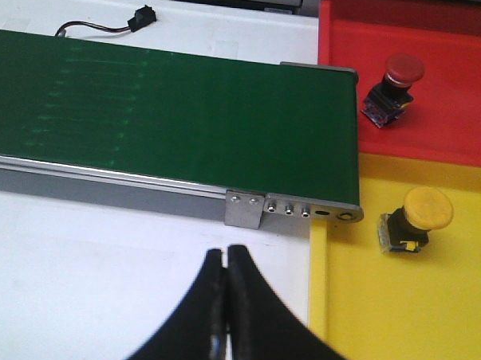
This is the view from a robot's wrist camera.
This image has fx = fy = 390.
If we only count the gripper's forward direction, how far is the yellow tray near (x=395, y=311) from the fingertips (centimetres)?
Approx. 17.4 centimetres
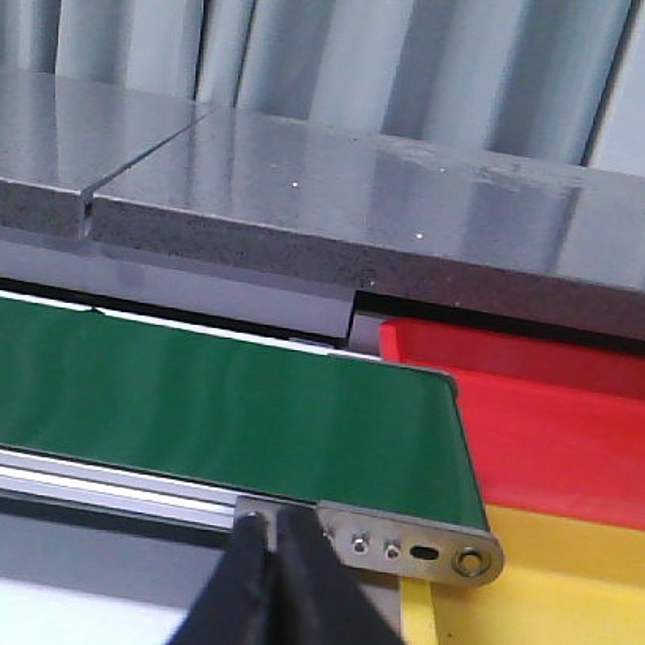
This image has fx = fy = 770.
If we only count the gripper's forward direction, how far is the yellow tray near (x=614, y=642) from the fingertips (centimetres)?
Approx. 19.9 centimetres
